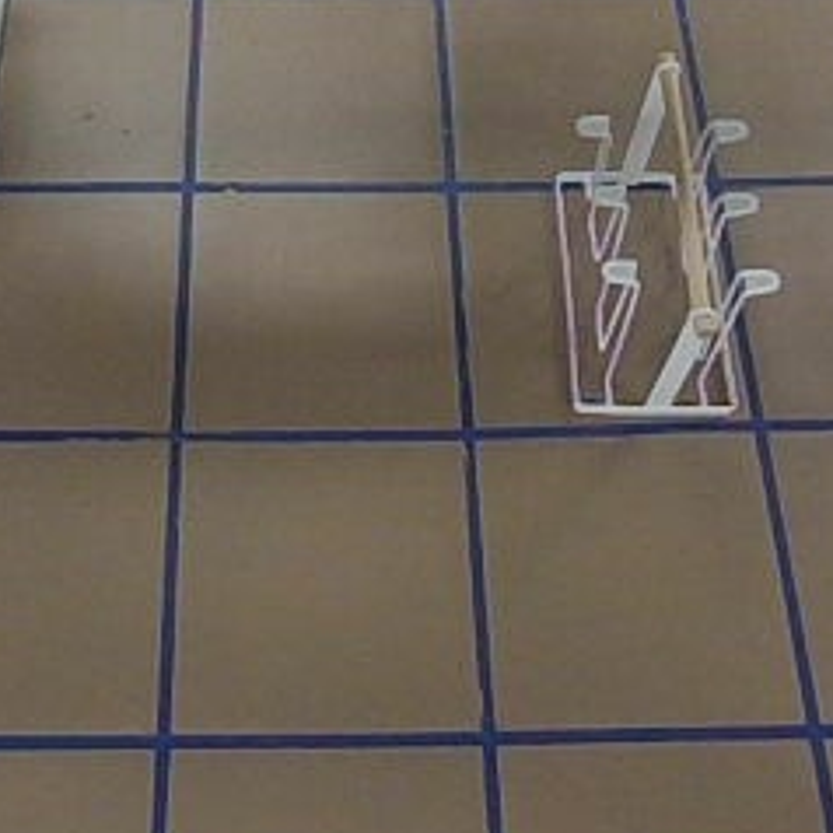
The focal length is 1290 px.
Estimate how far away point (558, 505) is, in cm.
103.2
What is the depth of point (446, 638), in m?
0.981
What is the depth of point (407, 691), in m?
0.961
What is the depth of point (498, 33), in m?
1.267
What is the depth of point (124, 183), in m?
1.185
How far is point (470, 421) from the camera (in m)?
1.067
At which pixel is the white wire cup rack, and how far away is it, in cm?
(652, 302), 111.6 cm
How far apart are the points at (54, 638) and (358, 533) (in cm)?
24.7
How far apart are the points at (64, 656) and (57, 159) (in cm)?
45.2
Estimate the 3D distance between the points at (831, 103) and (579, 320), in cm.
34.7
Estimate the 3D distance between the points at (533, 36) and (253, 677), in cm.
66.1
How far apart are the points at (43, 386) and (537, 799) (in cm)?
50.4
